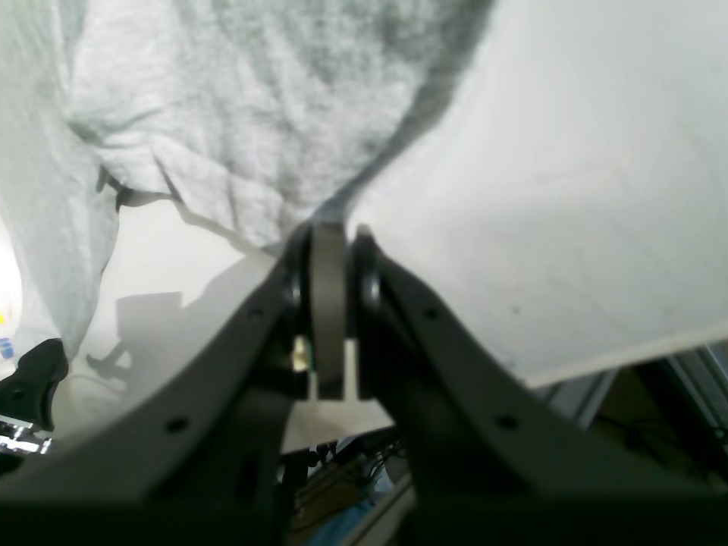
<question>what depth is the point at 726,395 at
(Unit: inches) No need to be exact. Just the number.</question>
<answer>28</answer>
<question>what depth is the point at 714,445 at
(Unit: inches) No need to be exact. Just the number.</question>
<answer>28</answer>
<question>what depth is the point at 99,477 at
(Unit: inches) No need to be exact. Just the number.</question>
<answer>2</answer>
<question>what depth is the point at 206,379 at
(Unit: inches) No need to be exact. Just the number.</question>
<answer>3</answer>
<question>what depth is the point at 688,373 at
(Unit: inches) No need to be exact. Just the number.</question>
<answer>28</answer>
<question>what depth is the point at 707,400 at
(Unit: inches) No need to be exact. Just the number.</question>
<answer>28</answer>
